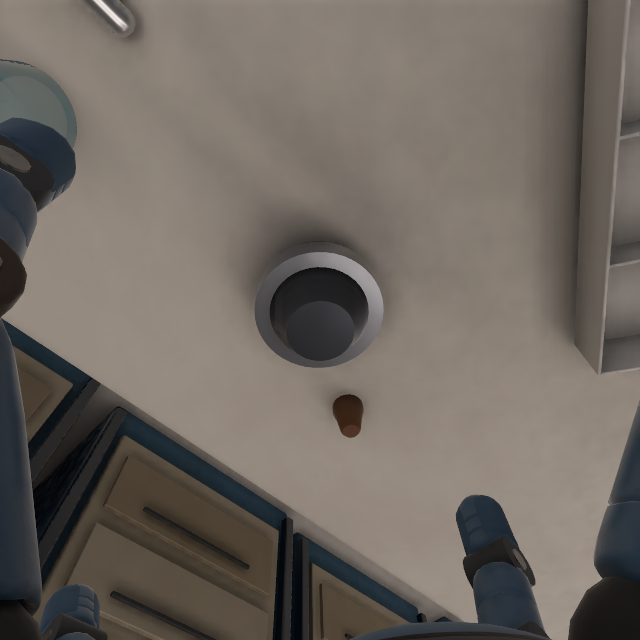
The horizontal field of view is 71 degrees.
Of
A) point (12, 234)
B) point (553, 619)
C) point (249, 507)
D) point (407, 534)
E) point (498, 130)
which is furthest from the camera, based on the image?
point (249, 507)

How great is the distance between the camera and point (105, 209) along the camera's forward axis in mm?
366

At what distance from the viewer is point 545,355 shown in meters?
0.445

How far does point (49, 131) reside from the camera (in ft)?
0.406

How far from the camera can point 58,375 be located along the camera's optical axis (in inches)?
54.93

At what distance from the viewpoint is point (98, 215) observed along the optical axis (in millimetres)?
368

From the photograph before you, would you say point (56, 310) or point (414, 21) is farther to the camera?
point (56, 310)

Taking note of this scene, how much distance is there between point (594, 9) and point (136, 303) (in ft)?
1.349

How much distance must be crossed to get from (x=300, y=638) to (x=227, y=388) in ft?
4.986

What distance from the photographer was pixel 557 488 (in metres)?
0.533

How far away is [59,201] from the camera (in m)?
0.362

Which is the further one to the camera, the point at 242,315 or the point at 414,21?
the point at 242,315

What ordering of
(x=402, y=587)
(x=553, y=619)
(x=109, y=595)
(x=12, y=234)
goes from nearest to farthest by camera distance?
(x=12, y=234) < (x=553, y=619) < (x=109, y=595) < (x=402, y=587)

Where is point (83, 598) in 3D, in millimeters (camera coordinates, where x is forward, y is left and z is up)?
(187, 99, -117)

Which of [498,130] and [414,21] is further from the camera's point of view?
[498,130]

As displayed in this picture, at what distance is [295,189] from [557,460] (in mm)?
423

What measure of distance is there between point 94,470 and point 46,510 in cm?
16.3

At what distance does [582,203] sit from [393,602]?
7.497 feet

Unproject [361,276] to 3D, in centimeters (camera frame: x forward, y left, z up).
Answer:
(35.3, -3.3, 3.4)

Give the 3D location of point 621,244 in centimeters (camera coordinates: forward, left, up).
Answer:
(38.1, -25.7, 6.4)

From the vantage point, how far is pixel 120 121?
13.24 inches

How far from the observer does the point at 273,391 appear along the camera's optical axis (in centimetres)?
45.5

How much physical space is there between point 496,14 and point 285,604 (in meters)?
1.721
